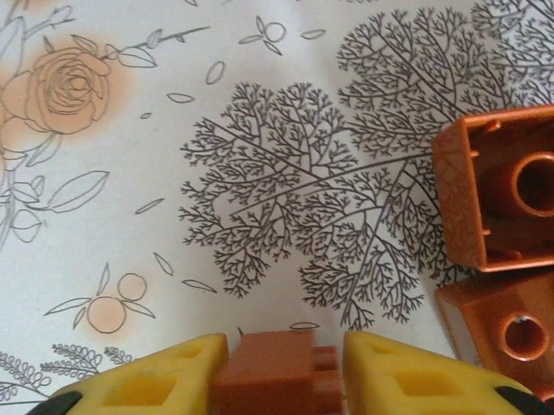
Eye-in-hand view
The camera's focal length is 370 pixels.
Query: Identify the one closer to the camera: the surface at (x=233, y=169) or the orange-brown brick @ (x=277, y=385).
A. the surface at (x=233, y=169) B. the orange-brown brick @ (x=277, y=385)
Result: B
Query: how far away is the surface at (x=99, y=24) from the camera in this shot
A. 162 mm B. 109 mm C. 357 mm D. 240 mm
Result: B
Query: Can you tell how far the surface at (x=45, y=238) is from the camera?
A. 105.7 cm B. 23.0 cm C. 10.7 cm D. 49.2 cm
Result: C
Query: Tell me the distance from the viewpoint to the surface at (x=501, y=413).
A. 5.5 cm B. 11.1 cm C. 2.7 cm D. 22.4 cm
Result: A
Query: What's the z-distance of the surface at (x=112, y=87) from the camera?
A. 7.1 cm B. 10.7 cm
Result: B
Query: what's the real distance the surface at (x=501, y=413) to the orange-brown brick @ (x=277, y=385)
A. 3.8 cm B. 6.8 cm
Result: A
